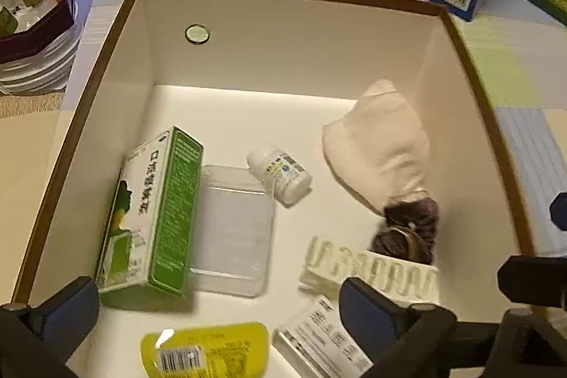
If the cream cloth pouch were slid straight up to the top edge of the photo, would it still be in the right half?
Answer:
yes
An arrow in the image starts at the cream cloth pouch and ends at the small white pill bottle @ [280, 173]. Ignoring vertical movement, which way does it point, left or right?
Answer:
left
